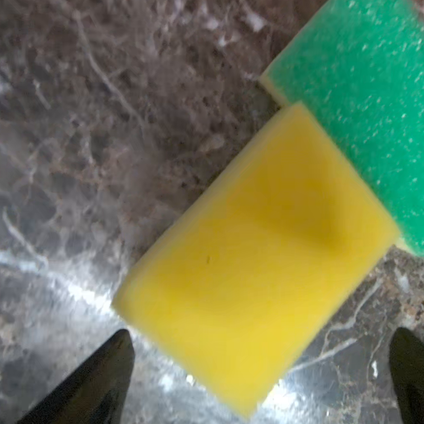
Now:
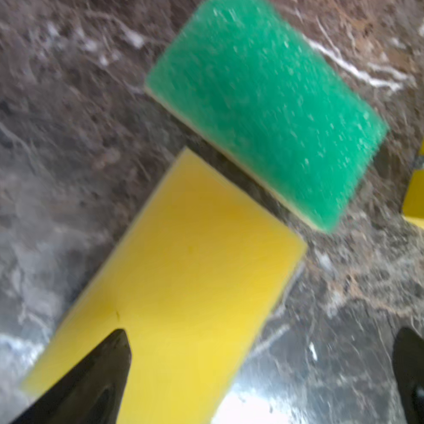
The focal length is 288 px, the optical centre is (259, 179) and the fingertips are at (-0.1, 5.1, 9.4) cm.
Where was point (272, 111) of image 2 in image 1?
[390, 121]
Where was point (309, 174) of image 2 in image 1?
[415, 194]
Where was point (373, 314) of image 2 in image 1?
out of view
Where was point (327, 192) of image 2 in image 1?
out of view
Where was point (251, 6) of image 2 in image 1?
[389, 0]
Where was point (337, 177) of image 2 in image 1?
out of view
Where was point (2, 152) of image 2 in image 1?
[119, 123]
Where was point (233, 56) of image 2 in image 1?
[360, 55]
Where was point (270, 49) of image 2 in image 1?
[400, 51]
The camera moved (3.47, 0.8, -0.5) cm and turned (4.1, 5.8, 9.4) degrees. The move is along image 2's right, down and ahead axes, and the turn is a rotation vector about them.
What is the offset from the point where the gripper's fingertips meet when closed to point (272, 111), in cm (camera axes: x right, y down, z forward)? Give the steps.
Match in image 1: (390, 121)
Lens distortion: small
Without the rotation = (390, 121) rotated by (-4.1, -5.8, -9.4) degrees = (346, 127)
Parallax in x = 346 - 272 = 74 px
Pixels from centre = 346 - 259 = 87 px
Depth = (focal length * move right - pixels from centre * move ahead) / parallax = (288 * 3.47 - 87 * (-0.5)) / 74 = (999.36 - (-43.5)) / 74 = 1042.86 / 74 = 14.1 cm
Right of the camera: about 0.7 cm
Down from the camera: about -3.1 cm
From the fingertips = (right, down, depth) - fingertips = (0.7, -3.1, 14.1) - (-0.1, 5.1, 9.4) = (0.8, -8.2, 4.7) cm
Between the fingers? no
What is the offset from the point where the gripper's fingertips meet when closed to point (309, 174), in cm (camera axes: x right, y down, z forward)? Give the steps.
Match in image 1: (415, 194)
Lens distortion: small
Without the rotation = (415, 194) rotated by (-4.1, -5.8, -9.4) degrees = (382, 191)
Parallax in x = 382 - 309 = 73 px
Pixels from centre = 382 - 259 = 123 px
Depth = (focal length * move right - pixels from centre * move ahead) / parallax = (288 * 3.47 - 123 * (-0.5)) / 73 = (999.36 - (-61.5)) / 73 = 1060.86 / 73 = 14.5 cm
Right of the camera = (x - centre x) * depth / focal length = (309 - 259) * 14.5 / 288 = 2.5 cm
Down from the camera = (y - centre y) * depth / focal length = (174 - 179) * 14.5 / 288 = -0.3 cm
From the fingertips = (right, down, depth) - fingertips = (2.5, -0.3, 14.5) - (-0.1, 5.1, 9.4) = (2.6, -5.4, 5.1) cm
Between the fingers? no
